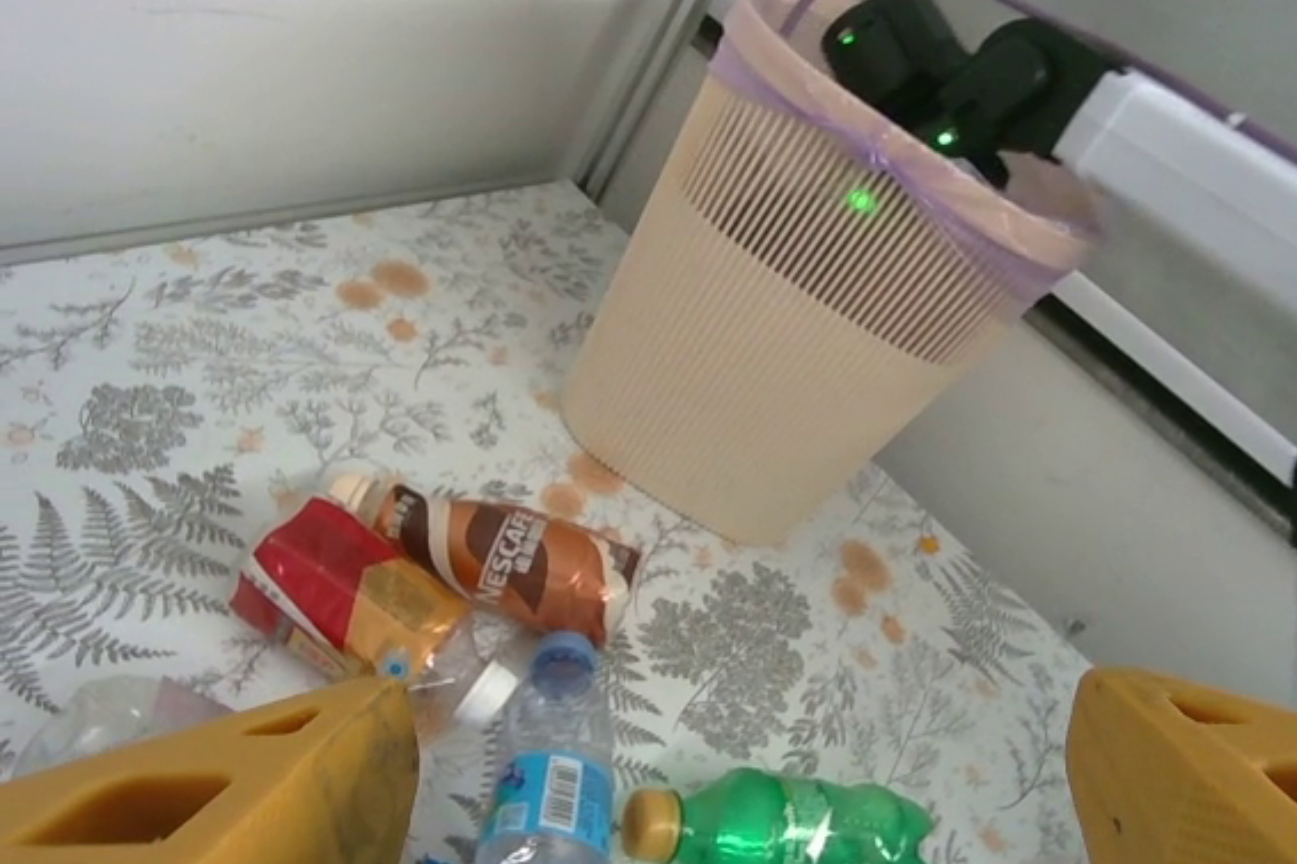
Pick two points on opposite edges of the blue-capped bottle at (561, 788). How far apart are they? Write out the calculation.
Physical size: about 4.5 cm
Edge pixels: (500, 779), (611, 796)
Size in the image = sqrt((611 - 500)^2 + (796 - 779)^2) = 112 px
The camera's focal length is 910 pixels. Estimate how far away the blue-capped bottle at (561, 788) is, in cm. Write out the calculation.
Depth = focal length * physical size / size in the image = 910 * 4.5 / 112 = 36.6 cm
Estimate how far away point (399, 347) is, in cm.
59.6
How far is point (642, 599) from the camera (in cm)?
54.8
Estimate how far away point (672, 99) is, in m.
0.86
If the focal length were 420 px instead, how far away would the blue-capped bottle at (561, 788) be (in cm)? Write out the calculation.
Depth = focal length * physical size / size in the image = 420 * 4.5 / 112 = 16.9 cm
